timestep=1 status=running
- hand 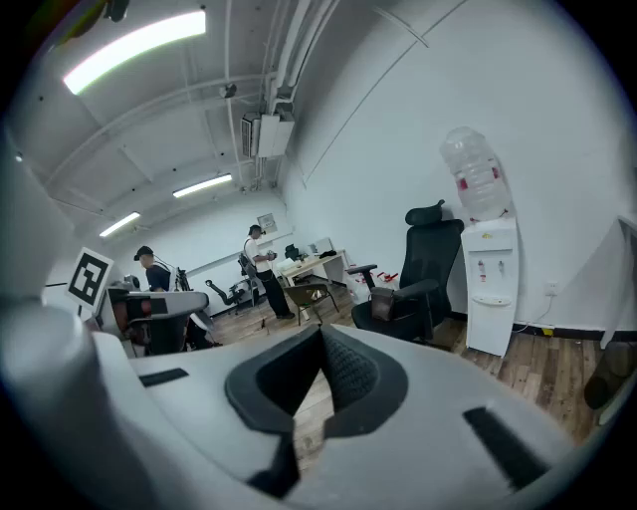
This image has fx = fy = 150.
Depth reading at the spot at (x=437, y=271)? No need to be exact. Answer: 3 ft
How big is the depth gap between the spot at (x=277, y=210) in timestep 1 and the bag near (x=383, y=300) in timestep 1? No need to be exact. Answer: 11 ft
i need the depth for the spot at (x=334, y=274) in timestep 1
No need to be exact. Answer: 10 ft
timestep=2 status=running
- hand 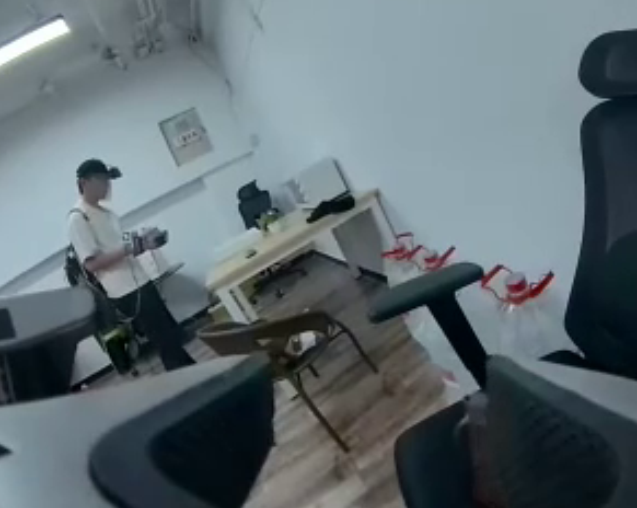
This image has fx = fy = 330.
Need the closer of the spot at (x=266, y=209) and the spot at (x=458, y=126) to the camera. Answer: the spot at (x=458, y=126)
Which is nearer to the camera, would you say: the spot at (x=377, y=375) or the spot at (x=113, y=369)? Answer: the spot at (x=377, y=375)
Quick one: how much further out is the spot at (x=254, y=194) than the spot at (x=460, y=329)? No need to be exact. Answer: 9 ft
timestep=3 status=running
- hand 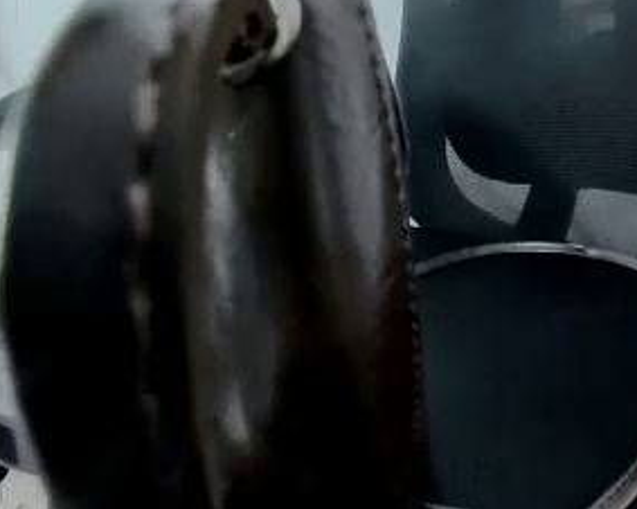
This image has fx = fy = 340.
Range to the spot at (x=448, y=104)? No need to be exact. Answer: 1 ft
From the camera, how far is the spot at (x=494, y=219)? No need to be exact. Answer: 1 ft
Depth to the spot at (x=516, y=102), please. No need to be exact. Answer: 1 ft
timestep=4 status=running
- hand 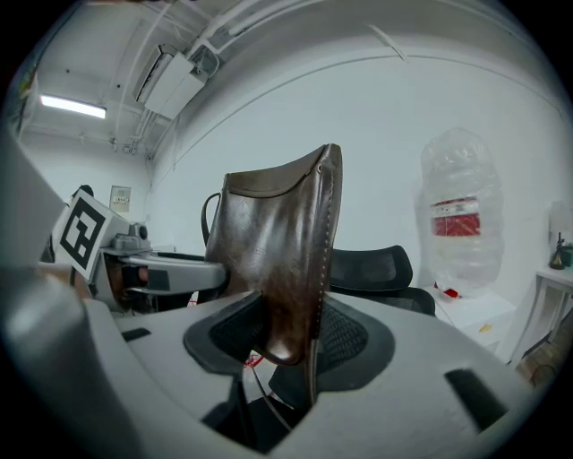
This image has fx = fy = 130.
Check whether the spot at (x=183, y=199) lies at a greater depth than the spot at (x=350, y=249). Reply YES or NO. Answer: YES
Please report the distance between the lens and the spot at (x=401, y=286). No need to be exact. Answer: 1 ft
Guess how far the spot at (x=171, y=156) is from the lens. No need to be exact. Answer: 5 ft
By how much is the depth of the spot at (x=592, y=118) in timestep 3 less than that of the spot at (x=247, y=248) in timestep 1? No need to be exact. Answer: 6 ft
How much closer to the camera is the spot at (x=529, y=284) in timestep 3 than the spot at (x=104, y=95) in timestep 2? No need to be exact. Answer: 10 ft
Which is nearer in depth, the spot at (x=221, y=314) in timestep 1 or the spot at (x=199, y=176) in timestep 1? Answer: the spot at (x=199, y=176) in timestep 1
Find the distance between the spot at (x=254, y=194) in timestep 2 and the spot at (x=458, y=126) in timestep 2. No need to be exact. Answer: 9 ft
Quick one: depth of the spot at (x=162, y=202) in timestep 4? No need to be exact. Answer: 5 ft
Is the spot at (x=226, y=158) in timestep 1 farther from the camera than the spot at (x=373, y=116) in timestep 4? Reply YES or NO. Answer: YES
